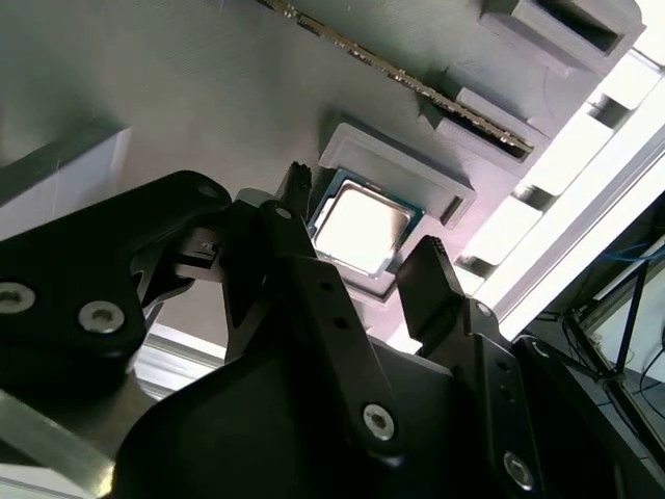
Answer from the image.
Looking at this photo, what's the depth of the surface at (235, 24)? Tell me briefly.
Depth: 0.134 m.

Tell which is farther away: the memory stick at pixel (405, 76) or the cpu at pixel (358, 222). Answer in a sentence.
The cpu, it's more distant.

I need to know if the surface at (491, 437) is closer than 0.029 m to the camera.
No

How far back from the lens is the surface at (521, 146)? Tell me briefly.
About 0.127 m.

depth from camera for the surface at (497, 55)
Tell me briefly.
Roughly 0.136 m from the viewpoint.

